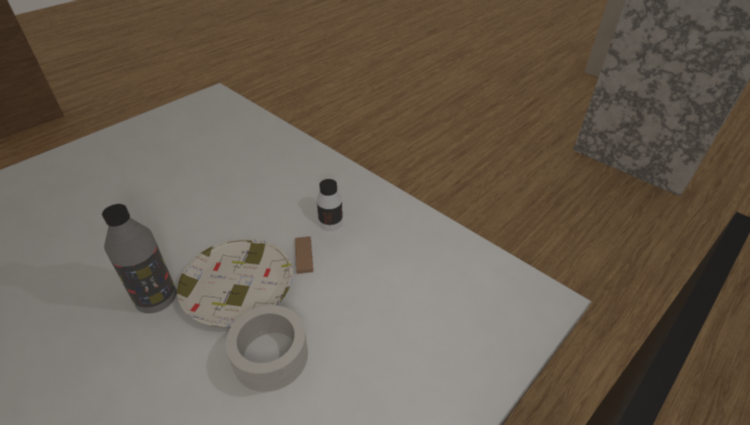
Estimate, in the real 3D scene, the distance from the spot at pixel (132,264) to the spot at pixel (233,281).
0.159 meters.
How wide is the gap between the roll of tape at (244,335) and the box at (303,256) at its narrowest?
0.098 meters.
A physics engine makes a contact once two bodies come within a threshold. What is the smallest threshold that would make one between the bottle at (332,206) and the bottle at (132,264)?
0.257 meters.
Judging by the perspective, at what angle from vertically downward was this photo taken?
47 degrees.
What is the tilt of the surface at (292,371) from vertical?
0 degrees.
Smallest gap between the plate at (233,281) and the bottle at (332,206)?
0.089 meters.
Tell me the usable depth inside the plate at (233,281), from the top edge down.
0.011 meters.
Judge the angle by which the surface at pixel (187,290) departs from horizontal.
23 degrees.
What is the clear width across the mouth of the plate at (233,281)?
0.168 meters.
